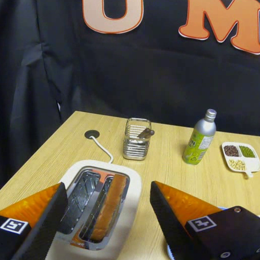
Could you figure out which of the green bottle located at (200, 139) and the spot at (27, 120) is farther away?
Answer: spot at (27, 120)
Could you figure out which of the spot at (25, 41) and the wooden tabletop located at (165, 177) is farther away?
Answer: spot at (25, 41)
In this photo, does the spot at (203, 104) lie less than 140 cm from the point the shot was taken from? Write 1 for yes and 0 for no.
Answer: 1
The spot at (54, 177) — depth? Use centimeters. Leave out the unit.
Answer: 40
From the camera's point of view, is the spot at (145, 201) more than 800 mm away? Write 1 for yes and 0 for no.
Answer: 0
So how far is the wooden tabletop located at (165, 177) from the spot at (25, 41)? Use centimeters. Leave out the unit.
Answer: 83
